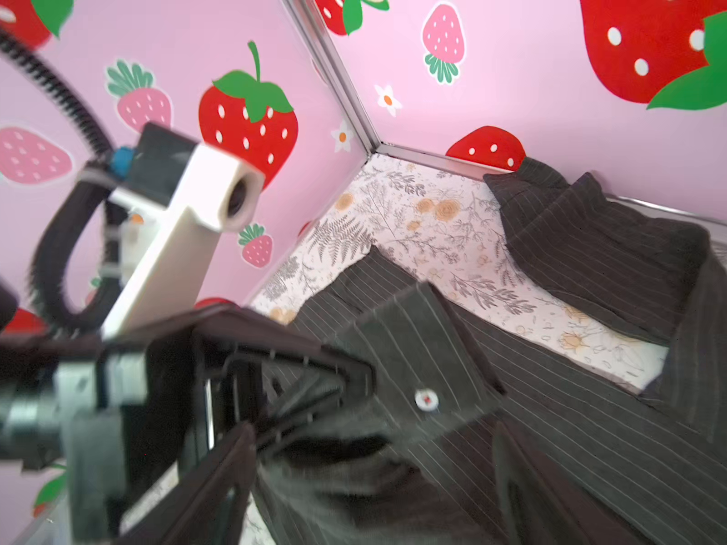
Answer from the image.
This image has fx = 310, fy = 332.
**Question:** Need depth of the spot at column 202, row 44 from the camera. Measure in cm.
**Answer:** roughly 44.6 cm

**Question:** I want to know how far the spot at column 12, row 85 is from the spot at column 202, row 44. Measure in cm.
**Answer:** roughly 21.9 cm

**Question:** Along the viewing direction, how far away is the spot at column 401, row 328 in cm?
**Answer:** roughly 13.7 cm

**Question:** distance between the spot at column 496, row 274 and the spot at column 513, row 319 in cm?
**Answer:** roughly 6.0 cm

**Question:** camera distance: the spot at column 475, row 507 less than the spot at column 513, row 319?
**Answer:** yes

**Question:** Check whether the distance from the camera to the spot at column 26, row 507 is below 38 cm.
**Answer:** no

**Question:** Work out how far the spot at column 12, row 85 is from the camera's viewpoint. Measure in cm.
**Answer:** roughly 35.8 cm

